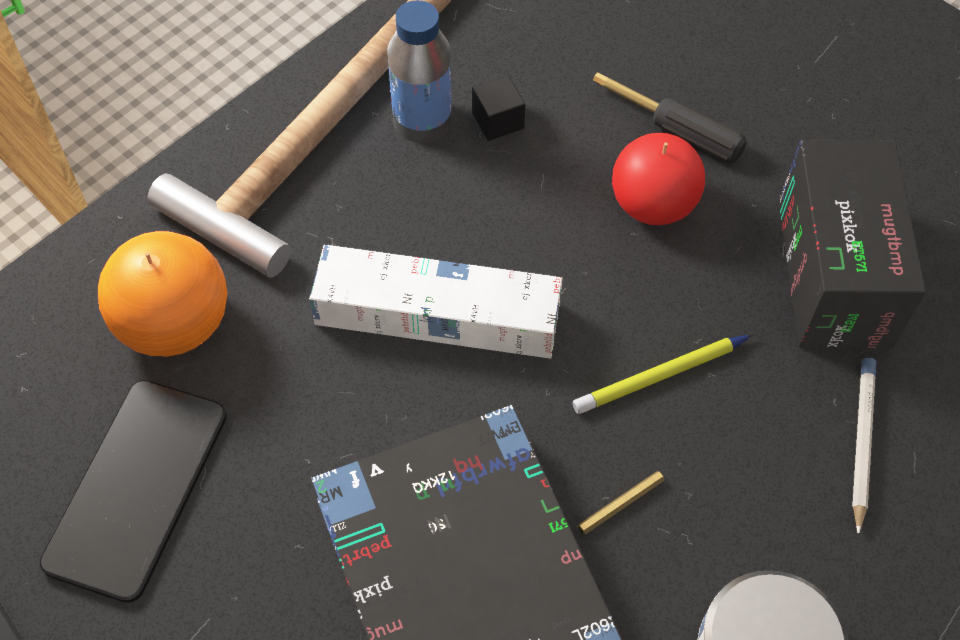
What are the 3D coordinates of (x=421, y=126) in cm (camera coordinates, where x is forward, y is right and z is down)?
(95.6, -4.4, -14.5)

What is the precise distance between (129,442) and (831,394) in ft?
1.54

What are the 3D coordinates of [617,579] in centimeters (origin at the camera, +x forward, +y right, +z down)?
(80.1, 8.6, 16.2)

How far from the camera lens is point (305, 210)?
0.94 metres

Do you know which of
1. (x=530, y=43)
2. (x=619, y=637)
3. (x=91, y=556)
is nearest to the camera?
(x=619, y=637)

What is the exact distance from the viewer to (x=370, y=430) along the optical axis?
852mm

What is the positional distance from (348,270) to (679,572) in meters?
0.30

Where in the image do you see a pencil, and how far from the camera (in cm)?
(864,440), 84.0 cm

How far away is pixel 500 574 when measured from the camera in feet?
2.51

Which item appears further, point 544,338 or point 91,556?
point 544,338

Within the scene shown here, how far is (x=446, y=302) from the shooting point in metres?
0.86

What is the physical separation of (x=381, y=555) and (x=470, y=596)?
0.06m

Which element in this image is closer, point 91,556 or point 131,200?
point 91,556

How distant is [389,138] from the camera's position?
976 mm

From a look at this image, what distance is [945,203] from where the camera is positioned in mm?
948

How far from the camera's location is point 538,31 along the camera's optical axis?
1.03m

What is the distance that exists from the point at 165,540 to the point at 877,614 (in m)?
0.45

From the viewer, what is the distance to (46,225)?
2.05 metres
